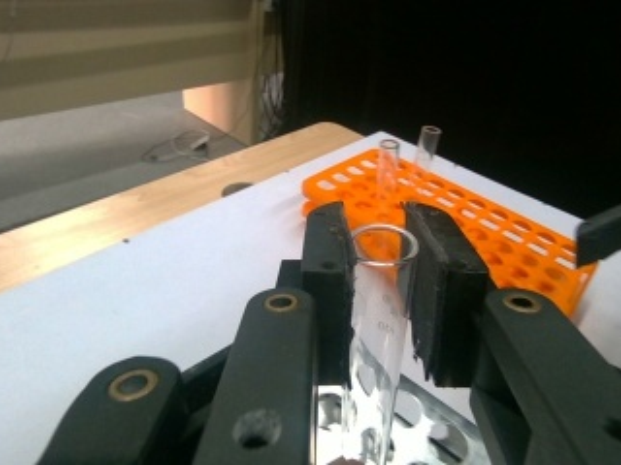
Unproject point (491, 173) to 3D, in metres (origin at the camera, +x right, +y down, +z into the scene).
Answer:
(0.499, -0.163, 1.131)

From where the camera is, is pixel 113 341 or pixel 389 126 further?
pixel 389 126

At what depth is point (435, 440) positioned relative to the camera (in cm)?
18.0

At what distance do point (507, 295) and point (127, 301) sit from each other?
0.306 m

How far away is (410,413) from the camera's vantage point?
0.189 meters

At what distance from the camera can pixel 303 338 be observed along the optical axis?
6.4 centimetres

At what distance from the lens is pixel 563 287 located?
0.305 metres

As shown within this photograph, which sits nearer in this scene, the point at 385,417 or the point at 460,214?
the point at 385,417

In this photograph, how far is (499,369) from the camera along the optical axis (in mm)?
71

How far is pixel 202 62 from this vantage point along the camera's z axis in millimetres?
1623

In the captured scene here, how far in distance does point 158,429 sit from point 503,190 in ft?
1.704

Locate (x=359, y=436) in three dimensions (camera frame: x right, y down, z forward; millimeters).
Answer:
(11, 46, 93)

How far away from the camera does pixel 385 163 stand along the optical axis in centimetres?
32.5

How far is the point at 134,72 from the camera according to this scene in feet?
4.835

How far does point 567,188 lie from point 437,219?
1083mm

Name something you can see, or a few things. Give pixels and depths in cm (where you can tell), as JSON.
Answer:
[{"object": "orange rack", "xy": [503, 241], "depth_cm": 34.4}, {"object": "clear glass test tube", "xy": [379, 310]}]

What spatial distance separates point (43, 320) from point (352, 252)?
0.977 ft

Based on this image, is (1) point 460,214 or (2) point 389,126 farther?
(2) point 389,126
